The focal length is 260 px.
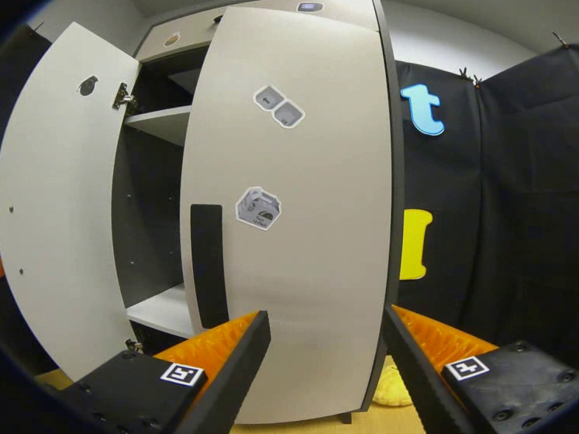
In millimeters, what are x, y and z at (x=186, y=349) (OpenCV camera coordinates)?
(-52, 74, 98)

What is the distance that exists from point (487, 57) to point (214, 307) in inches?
86.12

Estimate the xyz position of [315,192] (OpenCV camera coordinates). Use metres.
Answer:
(0.032, -0.033, 0.297)

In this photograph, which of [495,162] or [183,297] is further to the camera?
[495,162]

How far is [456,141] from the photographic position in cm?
89.9

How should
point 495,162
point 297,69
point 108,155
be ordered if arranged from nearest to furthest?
point 297,69, point 108,155, point 495,162

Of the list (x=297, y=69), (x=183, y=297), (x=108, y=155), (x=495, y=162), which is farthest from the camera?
(x=495, y=162)

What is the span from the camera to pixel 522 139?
63.6cm

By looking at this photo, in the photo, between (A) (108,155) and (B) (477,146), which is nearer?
(A) (108,155)

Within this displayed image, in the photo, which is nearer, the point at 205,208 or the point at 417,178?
the point at 205,208

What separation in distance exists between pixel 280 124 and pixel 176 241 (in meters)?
0.49

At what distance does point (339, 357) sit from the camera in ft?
1.02

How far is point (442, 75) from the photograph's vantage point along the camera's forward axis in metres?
0.93

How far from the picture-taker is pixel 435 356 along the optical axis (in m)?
0.07

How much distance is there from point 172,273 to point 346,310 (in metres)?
0.48

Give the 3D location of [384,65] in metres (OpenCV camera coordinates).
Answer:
(0.140, -0.263, 0.292)

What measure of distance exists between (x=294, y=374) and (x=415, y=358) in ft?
1.08

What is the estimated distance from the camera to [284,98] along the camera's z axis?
0.950ft

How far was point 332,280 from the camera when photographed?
304mm

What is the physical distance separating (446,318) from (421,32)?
76.96 inches

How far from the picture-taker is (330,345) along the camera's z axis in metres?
0.31

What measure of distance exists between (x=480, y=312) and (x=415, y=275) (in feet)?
1.40

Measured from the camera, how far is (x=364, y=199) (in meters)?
0.30
